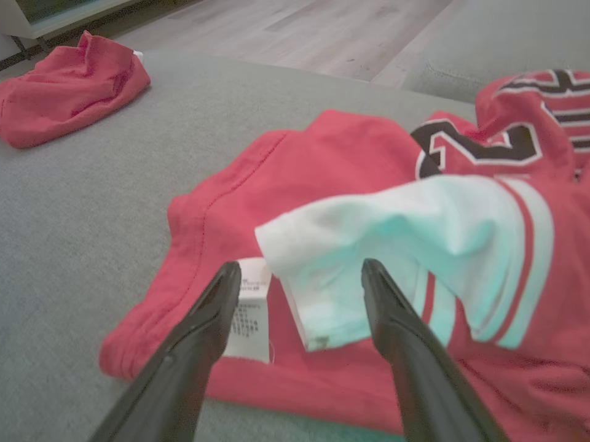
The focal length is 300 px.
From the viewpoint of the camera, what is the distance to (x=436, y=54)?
0.458 meters

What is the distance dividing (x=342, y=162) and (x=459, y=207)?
76 millimetres

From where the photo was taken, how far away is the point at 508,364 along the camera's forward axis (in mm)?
111

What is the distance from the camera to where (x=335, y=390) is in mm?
116

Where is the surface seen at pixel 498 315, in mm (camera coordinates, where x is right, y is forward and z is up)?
(76, 109, -35)

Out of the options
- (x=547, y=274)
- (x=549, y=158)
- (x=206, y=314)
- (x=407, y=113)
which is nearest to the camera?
(x=206, y=314)

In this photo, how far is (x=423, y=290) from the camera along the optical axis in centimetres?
12.5

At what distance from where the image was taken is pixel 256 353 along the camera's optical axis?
12.8cm

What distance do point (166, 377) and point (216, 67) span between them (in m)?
0.406

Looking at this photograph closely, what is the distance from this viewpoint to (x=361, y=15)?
162.6 cm

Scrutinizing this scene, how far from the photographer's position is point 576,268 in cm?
11.0

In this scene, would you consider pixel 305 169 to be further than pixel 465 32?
No

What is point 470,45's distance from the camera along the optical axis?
0.438 m

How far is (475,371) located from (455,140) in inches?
5.13

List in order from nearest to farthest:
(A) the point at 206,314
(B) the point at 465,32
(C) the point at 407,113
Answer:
(A) the point at 206,314 → (C) the point at 407,113 → (B) the point at 465,32

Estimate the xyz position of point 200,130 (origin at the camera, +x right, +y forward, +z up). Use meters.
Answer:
(-0.083, 0.273, 0.079)

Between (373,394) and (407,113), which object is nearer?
(373,394)

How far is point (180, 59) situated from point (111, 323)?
1.251ft

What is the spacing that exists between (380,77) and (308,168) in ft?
3.670

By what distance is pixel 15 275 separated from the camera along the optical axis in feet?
0.633

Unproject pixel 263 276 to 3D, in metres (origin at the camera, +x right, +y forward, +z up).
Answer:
(-0.014, 0.136, -0.025)

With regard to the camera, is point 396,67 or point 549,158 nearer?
point 549,158

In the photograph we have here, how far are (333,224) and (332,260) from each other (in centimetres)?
1.5
